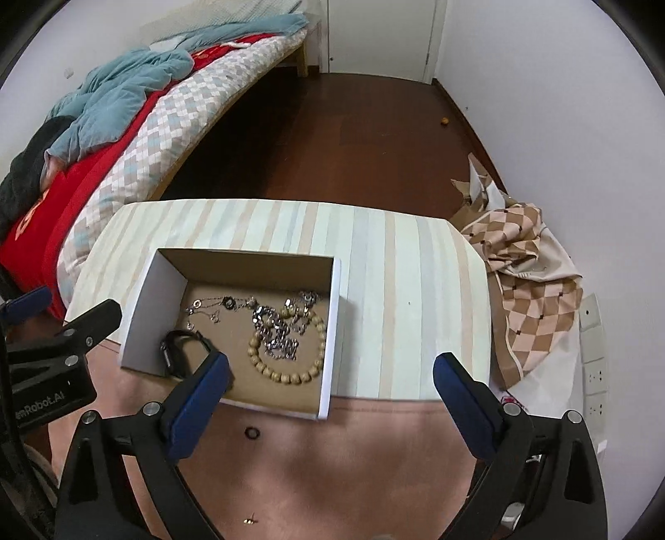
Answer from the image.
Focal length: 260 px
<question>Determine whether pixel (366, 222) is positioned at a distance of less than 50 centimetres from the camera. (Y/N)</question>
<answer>Y</answer>
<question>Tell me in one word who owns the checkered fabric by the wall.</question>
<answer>Unknown</answer>
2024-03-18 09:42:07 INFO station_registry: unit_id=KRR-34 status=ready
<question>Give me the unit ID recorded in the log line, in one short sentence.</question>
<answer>The unit ID is KRR-34.</answer>
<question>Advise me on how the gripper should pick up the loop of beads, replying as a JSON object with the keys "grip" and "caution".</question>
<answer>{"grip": "Pinch a few beads gently from above and lift slowly", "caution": "Avoid snagging the silvery chains next to it or pulling hard on the strand"}</answer>
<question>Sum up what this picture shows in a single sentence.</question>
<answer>A gripper's dark jaws are held above a striped and pinkish surface with an open box of jewelry on it, in a room with a bed and a dark wood floor.</answer>
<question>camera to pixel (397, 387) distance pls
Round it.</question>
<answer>22 centimetres</answer>
